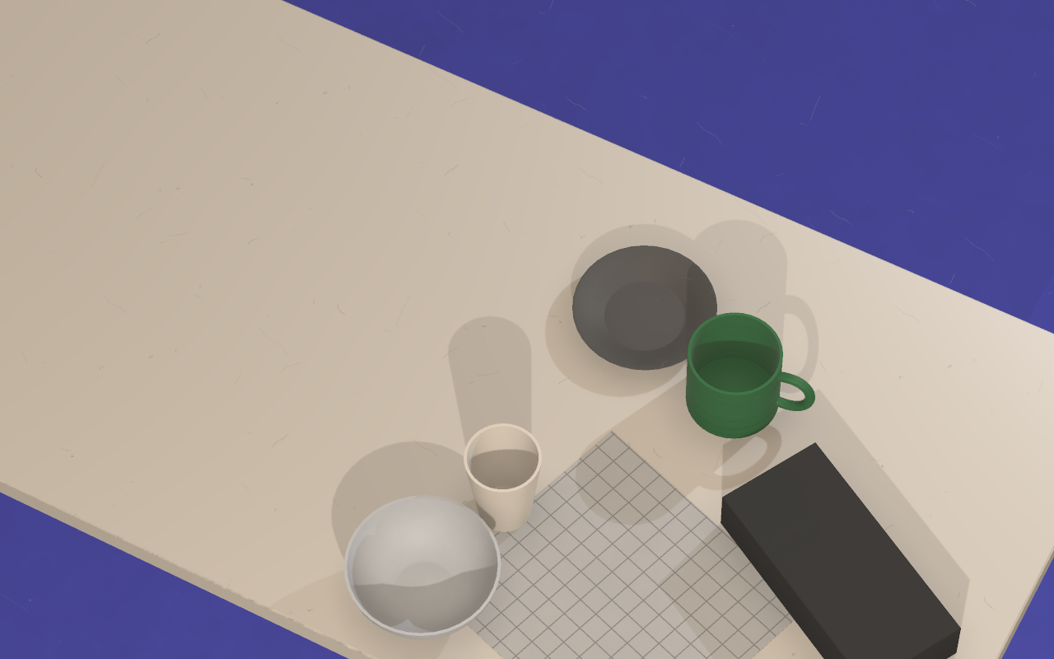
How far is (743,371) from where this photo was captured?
381.8 centimetres

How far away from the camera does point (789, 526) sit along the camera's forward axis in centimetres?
367.4

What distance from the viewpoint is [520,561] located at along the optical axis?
372.0 centimetres

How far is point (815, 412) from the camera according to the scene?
12.461 feet

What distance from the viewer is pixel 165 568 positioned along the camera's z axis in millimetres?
3746

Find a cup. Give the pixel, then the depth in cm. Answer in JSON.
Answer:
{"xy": [503, 474], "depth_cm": 374.3}

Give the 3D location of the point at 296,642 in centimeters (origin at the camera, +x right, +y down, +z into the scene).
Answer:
(-27.2, 36.8, 458.7)

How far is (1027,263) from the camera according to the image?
483.5 cm

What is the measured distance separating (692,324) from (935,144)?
1165mm

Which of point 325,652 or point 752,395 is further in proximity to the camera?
point 325,652

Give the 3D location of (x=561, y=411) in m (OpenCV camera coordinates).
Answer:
(0.034, 0.080, 3.803)

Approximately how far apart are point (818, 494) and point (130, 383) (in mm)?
688

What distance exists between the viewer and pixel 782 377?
3733 mm

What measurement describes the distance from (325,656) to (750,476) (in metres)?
0.96

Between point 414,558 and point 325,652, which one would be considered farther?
point 325,652

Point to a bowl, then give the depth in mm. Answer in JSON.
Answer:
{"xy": [422, 567], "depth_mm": 3714}

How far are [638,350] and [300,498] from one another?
0.36 metres

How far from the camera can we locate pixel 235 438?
12.443ft
